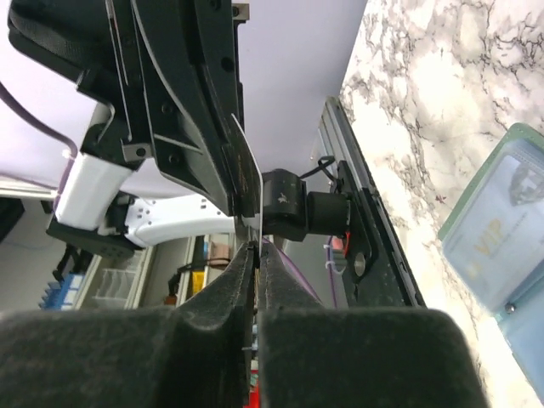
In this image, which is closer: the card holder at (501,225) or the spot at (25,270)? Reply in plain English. Of the two, the card holder at (501,225) and the spot at (25,270), the one nearest the camera is the card holder at (501,225).
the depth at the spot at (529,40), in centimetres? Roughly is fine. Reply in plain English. Along the camera's viewing axis, the spot at (529,40) is 21 cm out.
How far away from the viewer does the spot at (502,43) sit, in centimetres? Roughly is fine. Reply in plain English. In this image, the depth of the spot at (502,43) is roughly 23 cm.
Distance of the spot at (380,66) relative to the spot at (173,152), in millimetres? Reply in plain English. The real-world distance between the spot at (173,152) and the spot at (380,66) is approximately 347 mm.
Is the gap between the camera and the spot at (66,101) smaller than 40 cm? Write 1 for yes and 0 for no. 0
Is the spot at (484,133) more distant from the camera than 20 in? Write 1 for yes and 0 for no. 0
